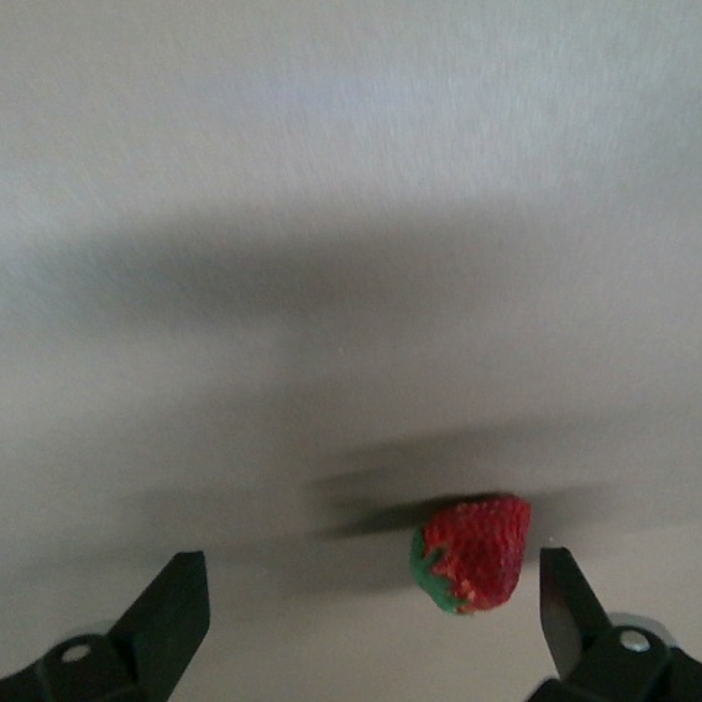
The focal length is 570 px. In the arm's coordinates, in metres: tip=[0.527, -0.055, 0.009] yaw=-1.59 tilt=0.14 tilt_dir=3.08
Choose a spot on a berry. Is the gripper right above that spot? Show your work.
Berry: pixel (474, 555)
Going straight down, the gripper lands at: (377, 530)
Error right in the picture ~ 0.029 m
Error up in the picture ~ 0.006 m, ignoring height (the point only appears below the landing spot because of the viewpoint)
Picture right, in the arm's axes = (cos(yaw), sin(yaw)) = (cos(-1.59), sin(-1.59)) = (-0.019, -1.000)
Picture up, in the arm's axes = (-sin(yaw), cos(yaw)) = (1.000, -0.019)
Move = error right * picture right + error up * picture up = 0.029 * (-0.019, -1.000) + 0.006 * (1.000, -0.019) = (0.005, -0.029) m
New position = tip + move = (0.527, -0.055) + (0.005, -0.029) = (0.532, -0.084) m
Length of the move = sqrt(0.005**2 + (-0.029)**2) = 0.029 m
Lined up (within 0.02 m)? 0.029 >= 0.02, so no
